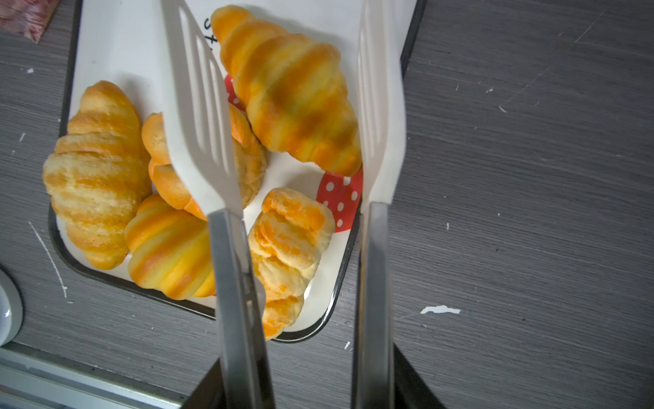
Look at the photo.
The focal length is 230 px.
3D distance between the striped croissant @ (170, 248) and the point at (305, 121) = 129 mm
d(the pale ridged croissant @ (95, 169), the knotted round bun @ (251, 159)) = 114 mm
shallower of the pale ridged croissant @ (95, 169) and the point at (42, 108) = The pale ridged croissant @ (95, 169)
the plaited pastry @ (290, 233) camera distance = 159 mm
